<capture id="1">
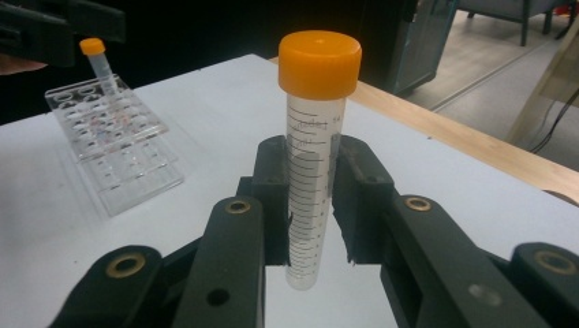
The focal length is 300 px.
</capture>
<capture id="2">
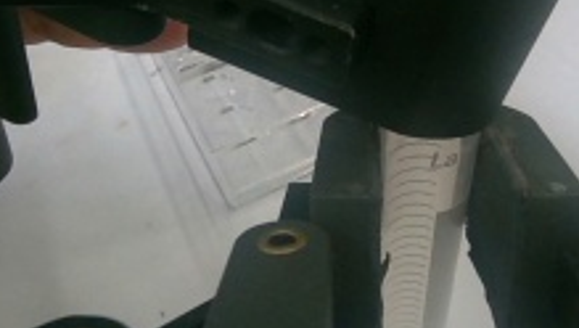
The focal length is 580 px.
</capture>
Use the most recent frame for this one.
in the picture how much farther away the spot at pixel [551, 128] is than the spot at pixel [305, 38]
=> approx. 16.5 cm
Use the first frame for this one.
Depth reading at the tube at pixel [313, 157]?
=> approx. 7.9 cm
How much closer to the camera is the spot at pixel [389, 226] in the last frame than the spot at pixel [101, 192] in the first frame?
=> 22.2 cm
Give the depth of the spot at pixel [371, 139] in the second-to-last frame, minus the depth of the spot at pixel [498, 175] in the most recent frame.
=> 30.8 cm
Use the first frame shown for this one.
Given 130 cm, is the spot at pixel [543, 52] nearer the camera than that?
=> no
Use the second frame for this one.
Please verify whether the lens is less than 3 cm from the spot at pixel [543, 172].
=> no
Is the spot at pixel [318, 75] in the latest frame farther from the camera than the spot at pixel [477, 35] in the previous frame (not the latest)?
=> no
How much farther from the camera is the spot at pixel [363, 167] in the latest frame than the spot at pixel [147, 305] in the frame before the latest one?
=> 3.1 cm
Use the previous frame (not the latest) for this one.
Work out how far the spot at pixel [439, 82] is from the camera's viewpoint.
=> approx. 209.0 cm
